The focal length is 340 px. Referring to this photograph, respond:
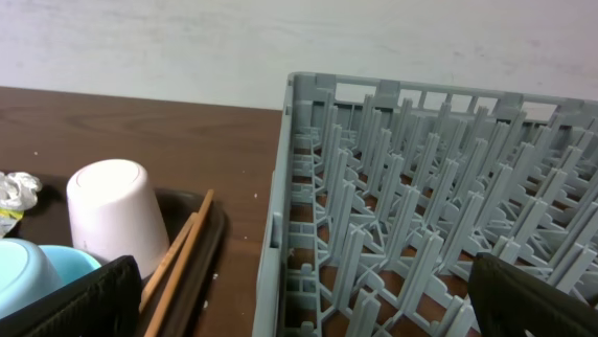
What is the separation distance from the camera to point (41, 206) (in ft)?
1.106

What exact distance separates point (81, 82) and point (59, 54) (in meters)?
0.053

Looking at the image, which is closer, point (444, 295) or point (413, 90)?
point (444, 295)

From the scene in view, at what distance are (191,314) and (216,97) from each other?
423 millimetres

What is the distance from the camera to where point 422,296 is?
11.35 inches

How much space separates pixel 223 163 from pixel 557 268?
0.373m

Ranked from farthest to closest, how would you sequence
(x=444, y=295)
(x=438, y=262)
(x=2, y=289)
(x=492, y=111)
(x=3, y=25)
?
(x=3, y=25)
(x=492, y=111)
(x=438, y=262)
(x=444, y=295)
(x=2, y=289)

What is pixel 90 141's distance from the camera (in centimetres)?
45.9

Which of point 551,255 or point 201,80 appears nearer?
point 551,255

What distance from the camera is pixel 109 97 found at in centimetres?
59.1

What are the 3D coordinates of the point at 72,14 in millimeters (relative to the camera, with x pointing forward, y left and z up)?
(533, 365, 249)

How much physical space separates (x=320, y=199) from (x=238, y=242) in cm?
10.9

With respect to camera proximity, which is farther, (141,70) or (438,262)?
(141,70)

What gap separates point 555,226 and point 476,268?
1.193ft

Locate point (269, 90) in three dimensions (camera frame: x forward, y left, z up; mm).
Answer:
(597, 53, 138)

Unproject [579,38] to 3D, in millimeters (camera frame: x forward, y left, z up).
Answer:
(543, -456, 212)

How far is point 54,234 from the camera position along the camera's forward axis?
1.015ft

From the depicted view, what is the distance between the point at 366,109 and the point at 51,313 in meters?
0.451

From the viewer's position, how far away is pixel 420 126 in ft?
1.425

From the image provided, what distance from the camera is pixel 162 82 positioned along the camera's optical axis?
59.0 centimetres

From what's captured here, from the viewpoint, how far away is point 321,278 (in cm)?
29.8

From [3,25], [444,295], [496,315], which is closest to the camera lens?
[496,315]

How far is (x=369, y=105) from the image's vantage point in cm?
47.8
